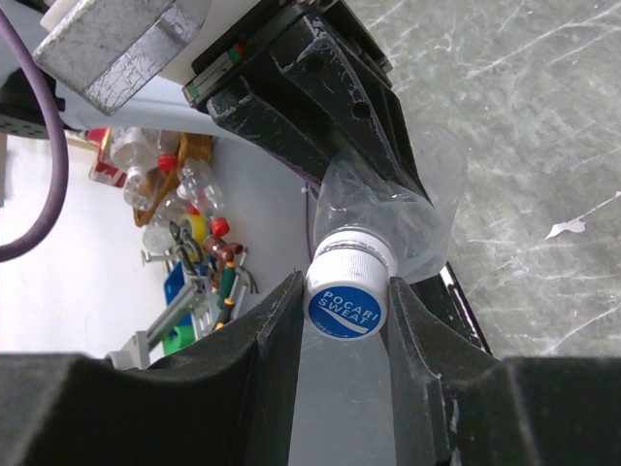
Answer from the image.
Q1. If the white cap at (353, 267) were packed so it is in the same image column as the bottle at (199, 188), would that mean pushing it right?
A1. no

Q2. If a portrait-mode effect kept the foreground crisp and blurred the background, which of the bottle at (199, 188) or the white cap at (353, 267) would end up sharper?
A2. the white cap

Q3. Does a tool sliding straight from the bottle at (199, 188) to the white cap at (353, 267) move toward the image's left edge?
A3. no

Q4. In the OpenGL convention, where the camera looks down the negative z axis, which object has a z value nearer to zero, the white cap at (353, 267) or the bottle at (199, 188)?
A4. the white cap

